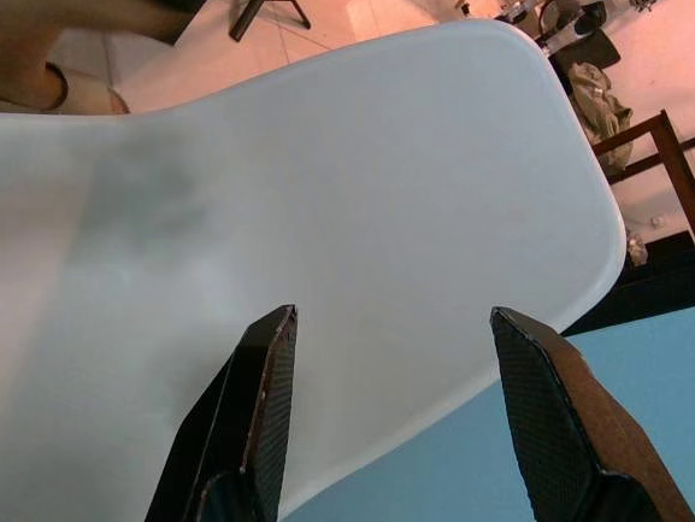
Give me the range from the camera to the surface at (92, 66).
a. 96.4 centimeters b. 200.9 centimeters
a.
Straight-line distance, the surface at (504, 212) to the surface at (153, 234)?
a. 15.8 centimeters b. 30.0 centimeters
b.
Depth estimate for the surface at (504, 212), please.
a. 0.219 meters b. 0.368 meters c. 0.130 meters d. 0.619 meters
b.
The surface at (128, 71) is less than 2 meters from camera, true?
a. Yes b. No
a.
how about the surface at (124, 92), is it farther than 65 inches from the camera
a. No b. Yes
a.
